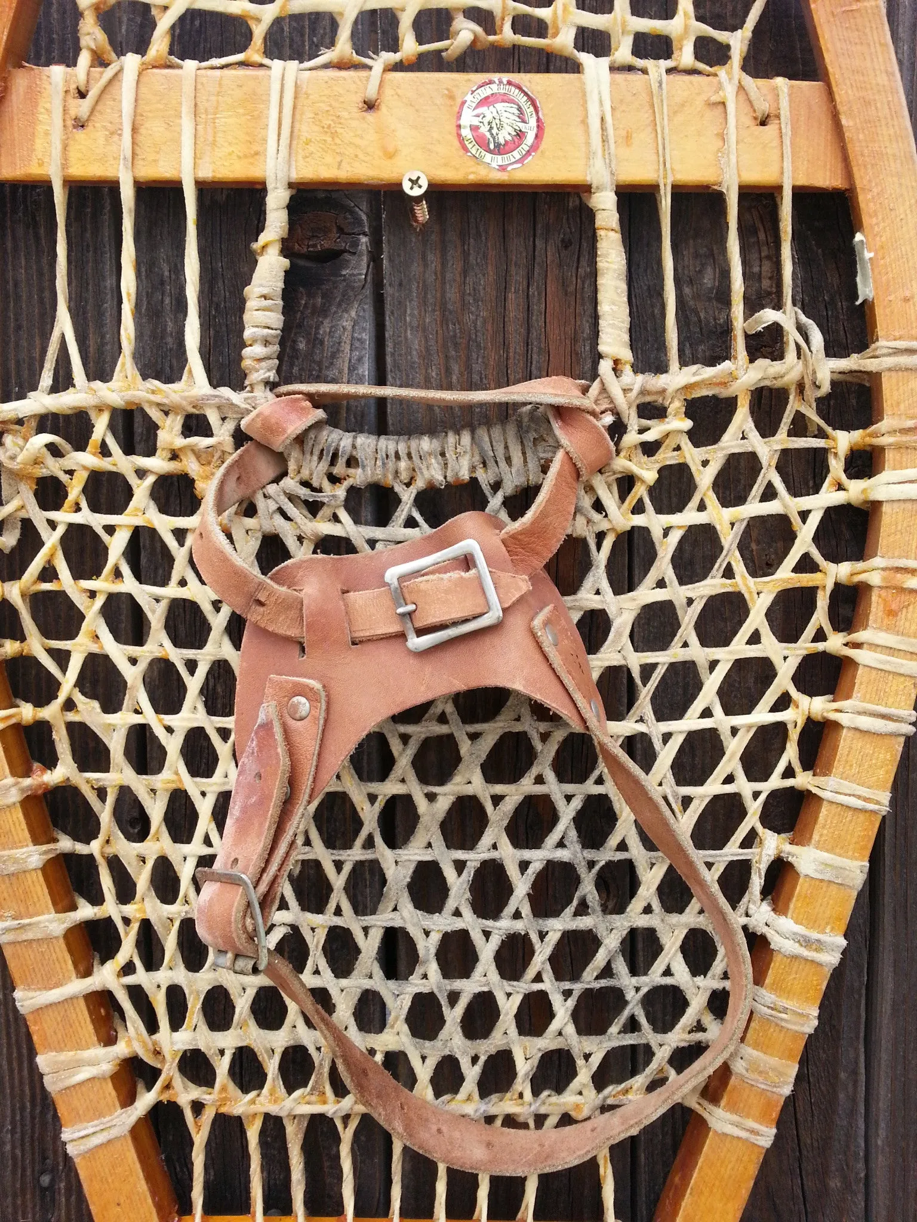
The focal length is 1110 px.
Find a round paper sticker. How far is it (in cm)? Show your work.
Position in the image: (500, 123)
Edge pixels: (482, 81), (517, 164)
Size in the image = √((517 - 482)² + (164 - 81)²) = 90 px
Actual size ≈ 3.3 cm
Depth = focal length × actual size / size in the image = 1110 × 3.3 / 90 = 40.7 cm
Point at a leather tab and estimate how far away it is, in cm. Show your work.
Position in the image: (264, 810)
Edge pixels: (222, 950), (303, 681)
Size in the image = √((303 - 222)² + (950 - 681)²) = 281 px
Actual size ≈ 9.5 cm
Depth = focal length × actual size / size in the image = 1110 × 9.5 / 281 = 37.5 cm
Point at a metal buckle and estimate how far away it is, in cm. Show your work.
Position in the image: (412, 606)
Edge pixels: (399, 614), (492, 577)
Size in the image = √((492 - 399)² + (614 - 577)²) = 100 px
Actual size ≈ 3.4 cm
Depth = focal length × actual size / size in the image = 1110 × 3.4 / 100 = 37.7 cm
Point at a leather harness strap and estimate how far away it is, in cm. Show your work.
Position in the image: (377, 672)
Edge pixels: (346, 391), (505, 1173)
Size in the image = √((505 - 346)² + (1173 - 391)²) = 798 px
Actual size ≈ 27.4 cm
Depth = focal length × actual size / size in the image = 1110 × 27.4 / 798 = 38.1 cm
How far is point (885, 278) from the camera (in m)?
0.414
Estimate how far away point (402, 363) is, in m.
0.455
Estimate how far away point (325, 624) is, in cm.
37.8
